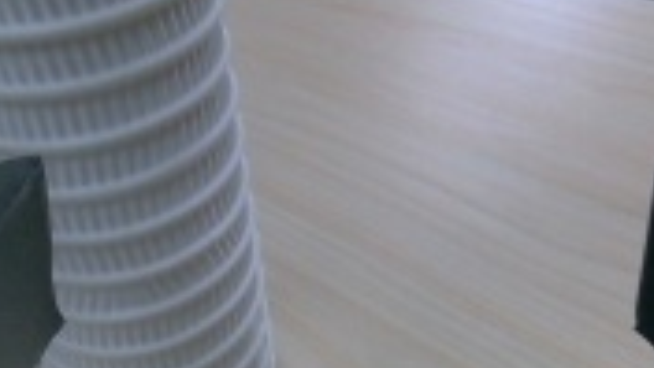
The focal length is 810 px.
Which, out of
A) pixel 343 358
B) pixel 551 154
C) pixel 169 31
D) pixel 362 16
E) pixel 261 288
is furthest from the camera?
pixel 362 16

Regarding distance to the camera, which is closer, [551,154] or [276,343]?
[276,343]

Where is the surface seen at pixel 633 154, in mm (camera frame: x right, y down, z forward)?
(146, -15, 395)

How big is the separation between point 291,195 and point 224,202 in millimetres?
156

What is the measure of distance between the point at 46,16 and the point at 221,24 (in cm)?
4.8

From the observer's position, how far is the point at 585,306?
1.058 ft

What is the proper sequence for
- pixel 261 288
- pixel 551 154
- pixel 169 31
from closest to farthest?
pixel 169 31
pixel 261 288
pixel 551 154

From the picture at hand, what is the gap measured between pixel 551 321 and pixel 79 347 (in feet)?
0.586

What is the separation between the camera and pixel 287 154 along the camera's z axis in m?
0.406

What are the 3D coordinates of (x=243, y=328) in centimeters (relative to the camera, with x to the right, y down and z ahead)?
(-2.7, 4.6, 25.8)

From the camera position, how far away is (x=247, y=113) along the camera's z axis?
43.7 cm

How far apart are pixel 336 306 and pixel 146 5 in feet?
0.589

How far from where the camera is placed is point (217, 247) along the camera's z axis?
231 millimetres

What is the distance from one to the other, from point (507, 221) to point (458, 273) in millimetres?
40

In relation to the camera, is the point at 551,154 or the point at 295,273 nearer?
the point at 295,273

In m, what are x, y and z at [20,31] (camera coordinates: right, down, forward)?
(-0.067, -0.033, 0.170)

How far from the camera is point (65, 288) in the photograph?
8.64 inches

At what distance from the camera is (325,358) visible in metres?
0.307

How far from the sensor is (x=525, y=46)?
1.567 ft

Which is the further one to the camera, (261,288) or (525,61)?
(525,61)

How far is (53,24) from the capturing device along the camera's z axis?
0.171m

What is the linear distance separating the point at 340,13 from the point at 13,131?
0.354m

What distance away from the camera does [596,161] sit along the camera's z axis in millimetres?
393
